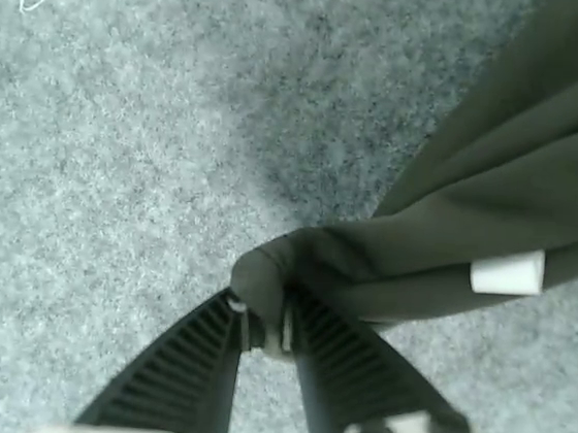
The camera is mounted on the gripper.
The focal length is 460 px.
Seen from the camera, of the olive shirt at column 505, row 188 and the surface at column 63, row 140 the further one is the surface at column 63, row 140.
